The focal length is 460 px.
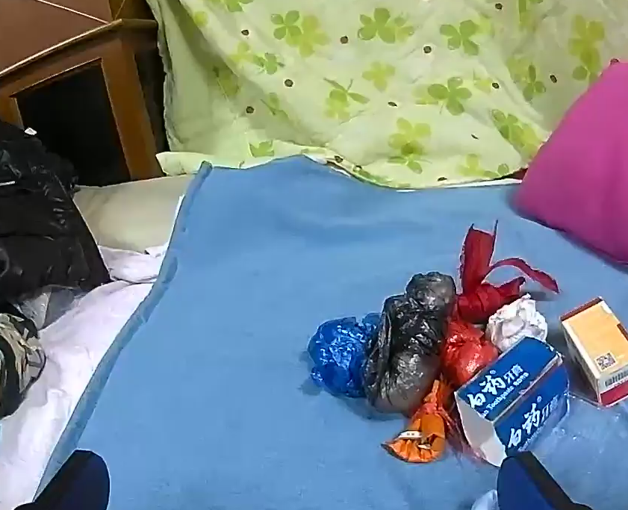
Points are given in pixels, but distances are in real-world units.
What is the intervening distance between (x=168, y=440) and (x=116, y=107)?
2.761 ft

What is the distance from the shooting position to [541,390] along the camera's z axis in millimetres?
300

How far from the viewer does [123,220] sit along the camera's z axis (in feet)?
2.618

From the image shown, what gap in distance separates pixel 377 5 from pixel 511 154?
0.465 meters

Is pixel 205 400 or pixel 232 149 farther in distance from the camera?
pixel 232 149

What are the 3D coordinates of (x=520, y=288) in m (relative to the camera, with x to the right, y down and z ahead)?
(0.237, 0.032, 0.487)

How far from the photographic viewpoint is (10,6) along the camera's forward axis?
0.820 m

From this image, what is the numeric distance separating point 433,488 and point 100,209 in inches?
31.15

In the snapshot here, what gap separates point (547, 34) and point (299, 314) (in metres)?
0.807

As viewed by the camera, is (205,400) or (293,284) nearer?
(205,400)

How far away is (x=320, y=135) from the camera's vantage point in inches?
37.68

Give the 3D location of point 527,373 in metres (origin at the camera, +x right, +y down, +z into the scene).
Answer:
(0.160, 0.083, 0.306)

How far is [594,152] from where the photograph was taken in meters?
0.525

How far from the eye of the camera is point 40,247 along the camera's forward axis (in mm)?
605

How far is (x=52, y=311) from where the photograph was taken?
616 millimetres

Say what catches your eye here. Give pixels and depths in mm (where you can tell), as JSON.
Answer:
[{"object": "red bag", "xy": [488, 282]}, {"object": "orange-and-white box", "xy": [600, 353], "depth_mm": 315}, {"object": "blue bag", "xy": [339, 353], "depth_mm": 381}, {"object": "blue toothpaste box", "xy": [514, 402], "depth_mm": 289}, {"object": "blue blanket", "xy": [242, 484], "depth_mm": 317}, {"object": "black bag", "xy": [410, 346], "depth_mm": 335}]

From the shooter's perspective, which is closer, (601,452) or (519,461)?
(519,461)

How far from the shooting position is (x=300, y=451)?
1.115ft
